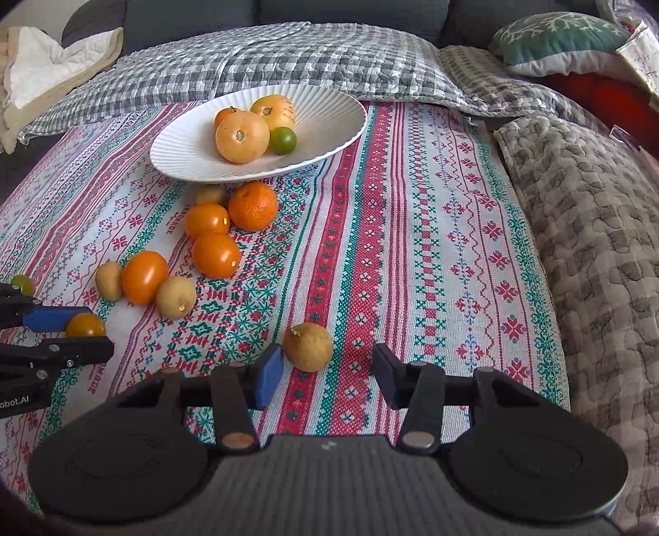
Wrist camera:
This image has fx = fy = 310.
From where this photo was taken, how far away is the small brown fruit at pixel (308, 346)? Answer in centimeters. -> about 15.0 cm
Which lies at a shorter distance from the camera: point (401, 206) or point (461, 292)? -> point (461, 292)
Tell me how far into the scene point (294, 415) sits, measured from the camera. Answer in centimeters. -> about 14.5 cm
